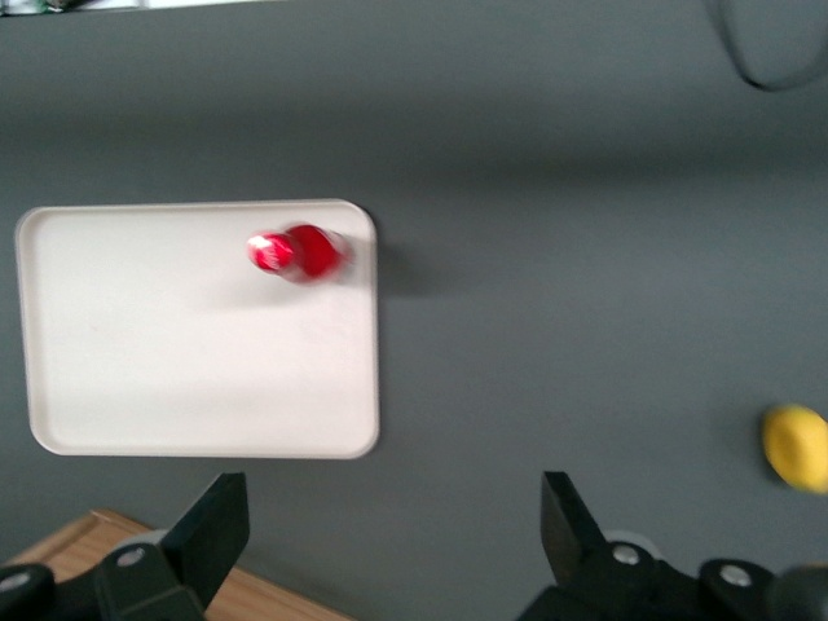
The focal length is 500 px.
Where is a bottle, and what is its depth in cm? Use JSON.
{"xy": [305, 252], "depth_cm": 38.6}
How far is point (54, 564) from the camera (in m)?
0.475
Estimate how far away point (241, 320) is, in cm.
52.1
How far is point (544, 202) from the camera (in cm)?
50.7
